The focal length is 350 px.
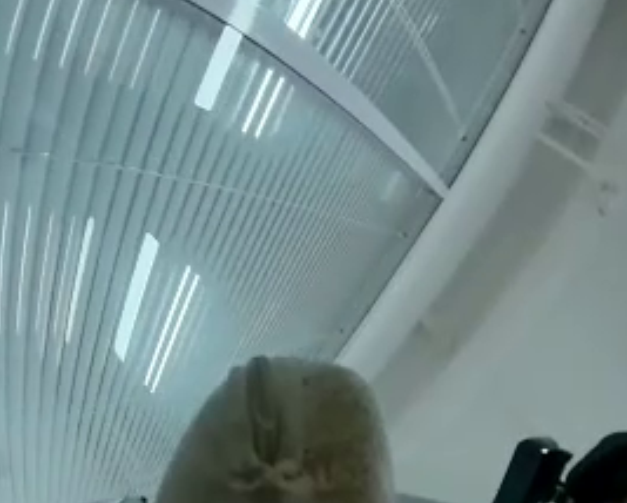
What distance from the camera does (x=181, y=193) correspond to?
0.368 metres

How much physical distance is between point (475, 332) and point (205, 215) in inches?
81.44

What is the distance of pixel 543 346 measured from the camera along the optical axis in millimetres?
1876

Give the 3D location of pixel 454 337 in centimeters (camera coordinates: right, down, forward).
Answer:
(89.5, 51.2, 217.6)

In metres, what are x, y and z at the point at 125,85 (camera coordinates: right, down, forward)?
(-0.147, -0.142, 0.259)

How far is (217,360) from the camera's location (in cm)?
62.7

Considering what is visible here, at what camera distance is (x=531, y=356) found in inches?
74.86

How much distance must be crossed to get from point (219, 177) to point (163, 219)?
0.270 feet

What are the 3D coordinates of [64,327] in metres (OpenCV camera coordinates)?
(-0.267, 0.076, 0.316)

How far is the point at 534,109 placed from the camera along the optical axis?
59.44 inches

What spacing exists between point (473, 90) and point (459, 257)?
1.382 meters

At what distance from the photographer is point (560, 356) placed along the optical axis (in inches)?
71.80

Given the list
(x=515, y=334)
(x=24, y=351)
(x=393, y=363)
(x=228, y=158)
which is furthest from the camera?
(x=393, y=363)

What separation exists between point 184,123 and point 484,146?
1112mm

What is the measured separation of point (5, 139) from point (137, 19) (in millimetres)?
136

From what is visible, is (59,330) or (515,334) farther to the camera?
(515,334)

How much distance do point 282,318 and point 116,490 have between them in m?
0.539

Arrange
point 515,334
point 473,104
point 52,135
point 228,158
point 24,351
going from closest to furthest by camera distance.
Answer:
1. point 52,135
2. point 24,351
3. point 228,158
4. point 473,104
5. point 515,334

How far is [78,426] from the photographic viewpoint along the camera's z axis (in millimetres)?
403

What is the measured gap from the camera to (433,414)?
212.5 cm

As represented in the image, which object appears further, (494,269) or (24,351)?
(494,269)

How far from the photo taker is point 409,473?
7.062 ft

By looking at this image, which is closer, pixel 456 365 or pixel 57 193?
pixel 57 193
